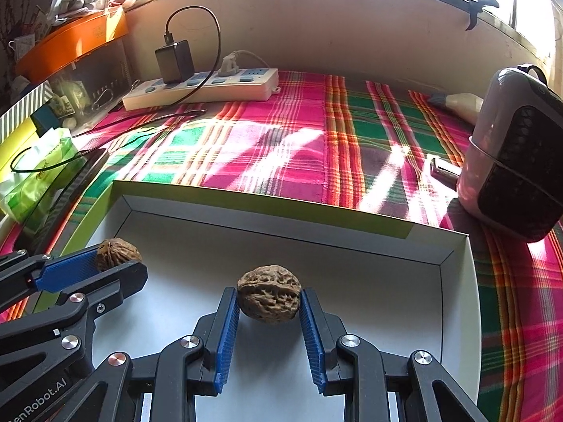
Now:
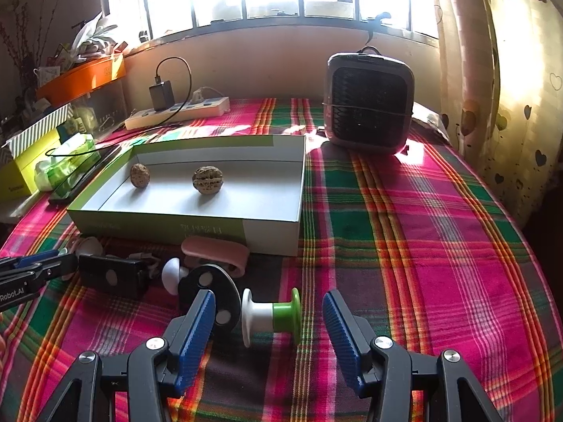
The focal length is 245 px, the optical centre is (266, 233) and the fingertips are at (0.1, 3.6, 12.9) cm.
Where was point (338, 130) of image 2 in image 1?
[483, 196]
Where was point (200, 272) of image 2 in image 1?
out of view
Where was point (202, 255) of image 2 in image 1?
out of view
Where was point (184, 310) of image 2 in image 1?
out of view
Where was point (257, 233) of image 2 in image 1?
out of view
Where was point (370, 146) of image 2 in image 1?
[511, 232]
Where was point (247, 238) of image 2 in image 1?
out of view
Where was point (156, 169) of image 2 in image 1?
[160, 227]
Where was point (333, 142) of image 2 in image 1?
[467, 208]
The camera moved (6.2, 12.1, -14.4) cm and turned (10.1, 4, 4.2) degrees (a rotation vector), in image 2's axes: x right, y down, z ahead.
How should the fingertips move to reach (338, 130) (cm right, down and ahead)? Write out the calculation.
Match in image 1: (483, 196)
Lens distortion: too large to triangulate
Depth by eye ≈ 28.7 cm
Right of the camera ≈ 9.3 cm
Down from the camera ≈ -13.3 cm
Offset = (right, down, depth) - fingertips = (9.3, -13.3, 28.7) - (0.1, 3.6, 12.9) = (9.2, -16.9, 15.8) cm
Between the fingers? no
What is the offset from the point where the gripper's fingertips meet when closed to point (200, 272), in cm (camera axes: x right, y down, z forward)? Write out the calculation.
Match in image 1: out of view, so can't triangulate
Depth by eye ≈ 15.1 cm
Right of the camera ≈ -4.2 cm
Down from the camera ≈ 2.5 cm
Offset = (right, down, depth) - fingertips = (-4.2, 2.5, 15.1) - (0.1, 3.6, 12.9) = (-4.3, -1.1, 2.2) cm
Between the fingers? no
